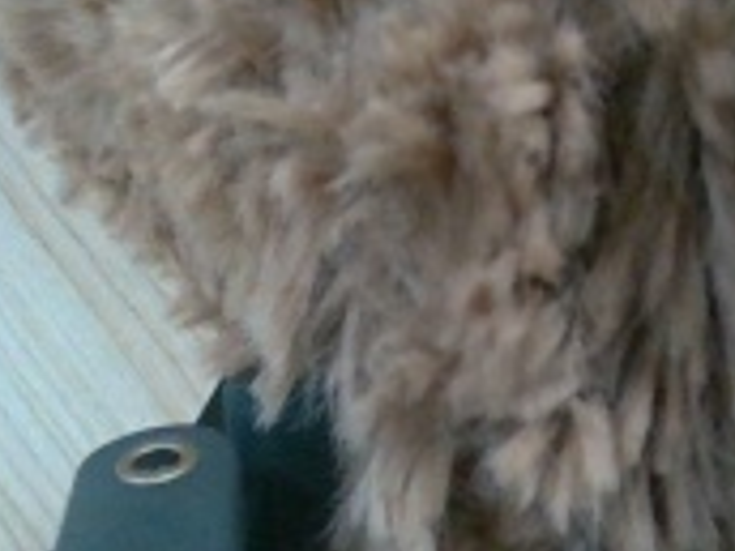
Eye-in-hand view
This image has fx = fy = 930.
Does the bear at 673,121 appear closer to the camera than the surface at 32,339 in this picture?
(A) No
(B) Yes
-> (B)
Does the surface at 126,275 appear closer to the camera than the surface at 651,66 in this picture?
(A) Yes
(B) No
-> (B)
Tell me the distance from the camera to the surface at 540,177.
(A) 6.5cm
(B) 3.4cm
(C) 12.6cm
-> (A)
